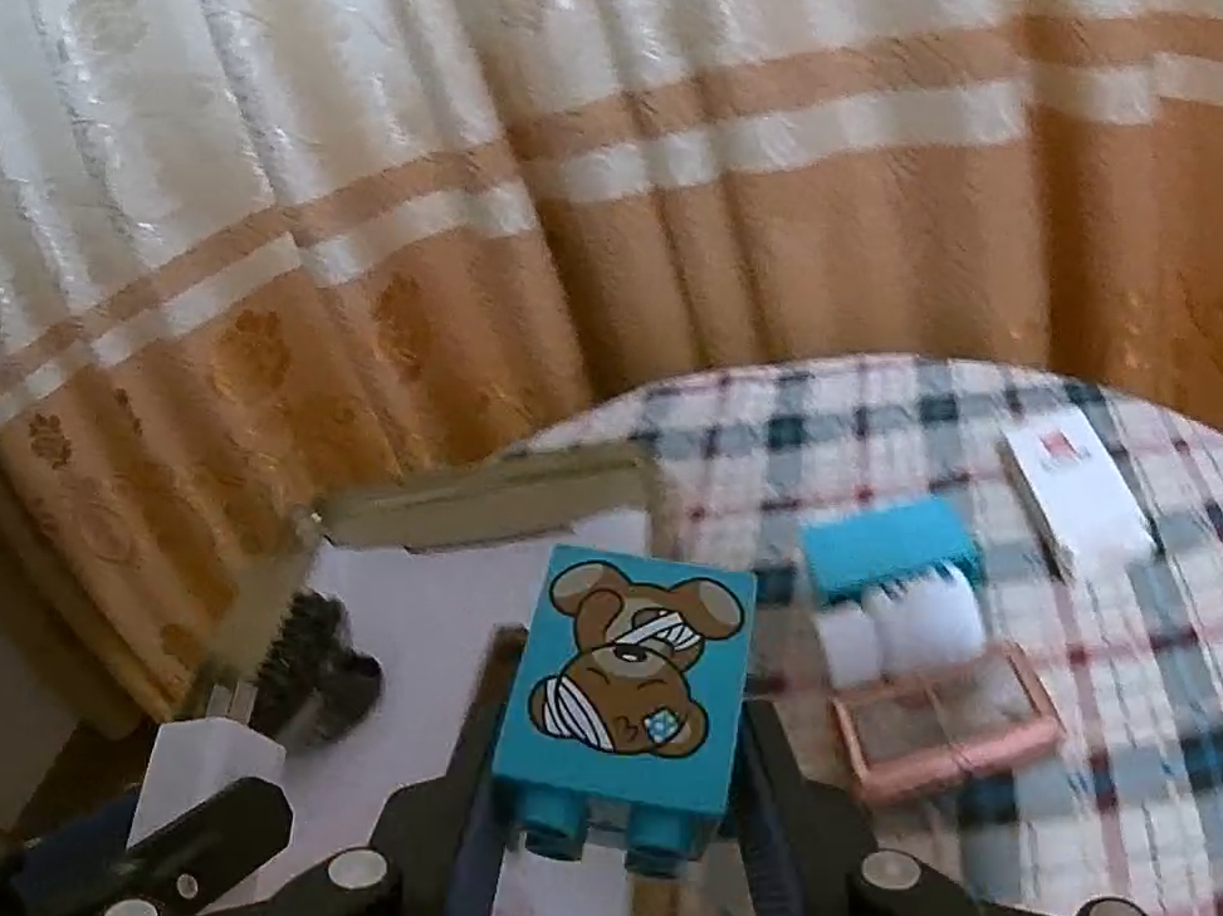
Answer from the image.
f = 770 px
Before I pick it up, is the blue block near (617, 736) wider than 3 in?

no

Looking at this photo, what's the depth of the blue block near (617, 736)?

3.9 in

